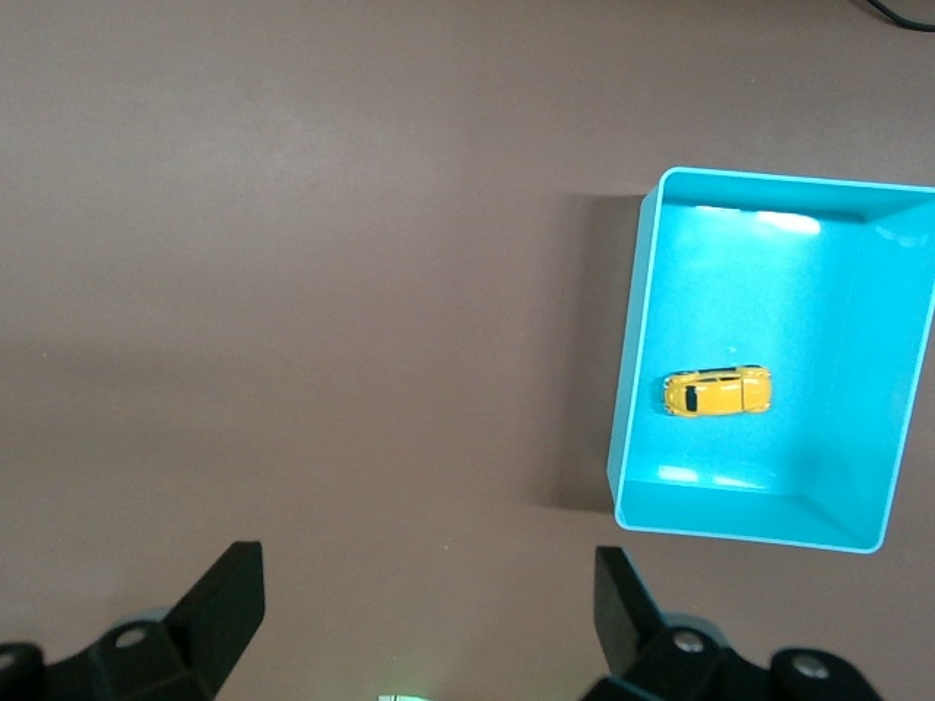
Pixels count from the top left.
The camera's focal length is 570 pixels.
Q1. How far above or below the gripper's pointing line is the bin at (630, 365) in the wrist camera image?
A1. That's 0.5 cm up, gripper frame.

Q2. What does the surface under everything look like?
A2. It is a smooth, plain brownish-grey surface with a slight sheen.

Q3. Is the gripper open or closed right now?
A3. The gripper is open, with its two black fingers spread wide apart.

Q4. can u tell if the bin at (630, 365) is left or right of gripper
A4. Confirmed: right.

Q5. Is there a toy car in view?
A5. Yes, there is a small toy car in view.

